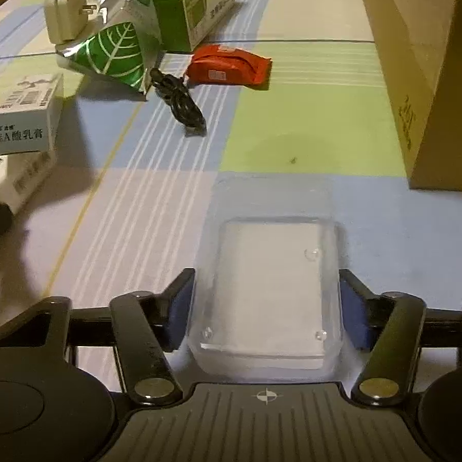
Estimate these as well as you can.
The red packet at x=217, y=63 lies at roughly 28.2 cm from the camera.
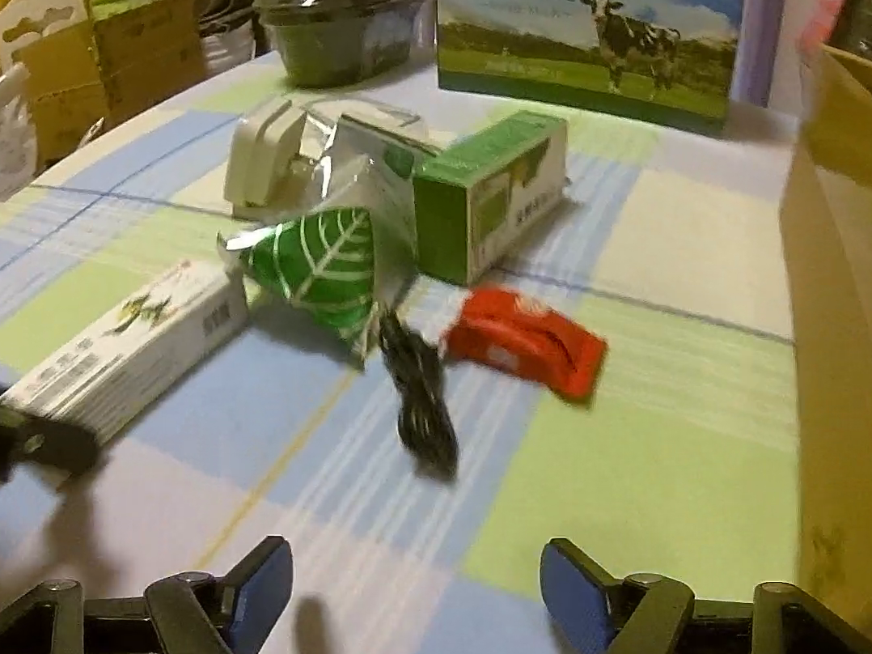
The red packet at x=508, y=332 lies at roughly 24.1 cm from the camera.
